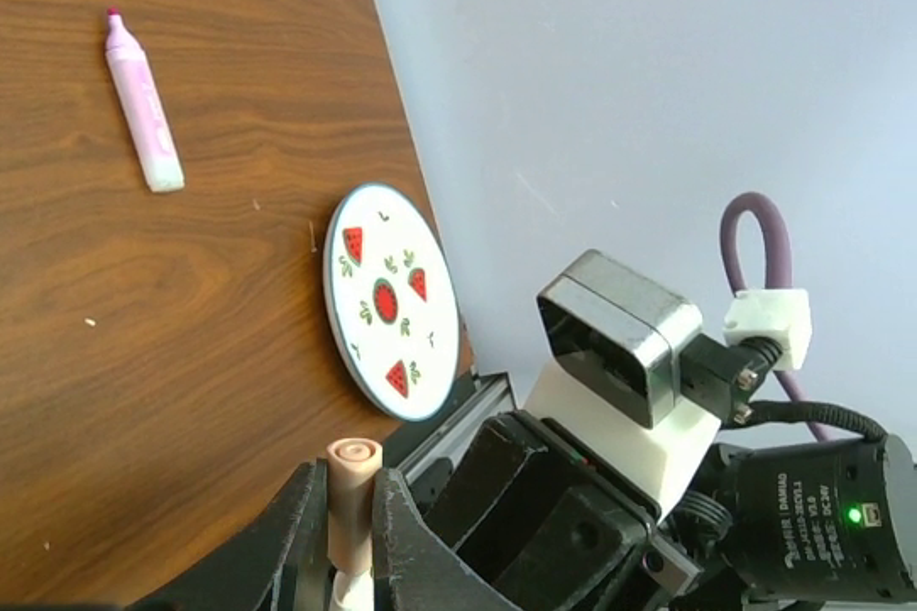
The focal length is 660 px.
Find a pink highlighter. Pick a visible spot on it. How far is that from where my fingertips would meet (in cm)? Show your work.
Where the fingertips would meet: pixel (349, 482), depth ≈ 14.8 cm
Pink highlighter: pixel (129, 66), depth ≈ 36.7 cm
Forward = object depth - fingertip depth = 36.7 - 14.8 = 21.9 cm
Right of the fingertips ≈ -13.6 cm
Down from the fingertips ≈ -19.6 cm
Distance = sqrt(forward^2 + right^2 + down^2) = sqrt(21.9^2 + (-13.6)^2 + (-19.6)^2) = 32.4 cm
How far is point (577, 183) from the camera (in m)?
0.680
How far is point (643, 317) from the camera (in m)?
0.176
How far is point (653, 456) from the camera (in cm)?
19.7
